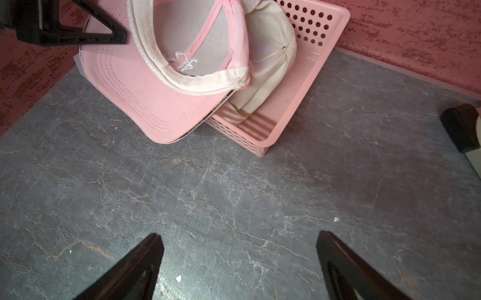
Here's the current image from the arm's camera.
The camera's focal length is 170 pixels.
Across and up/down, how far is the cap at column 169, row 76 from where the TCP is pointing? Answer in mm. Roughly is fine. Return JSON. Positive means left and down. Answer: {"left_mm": 95, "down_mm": -65}
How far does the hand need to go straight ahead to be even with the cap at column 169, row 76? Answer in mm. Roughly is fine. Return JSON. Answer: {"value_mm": 183}
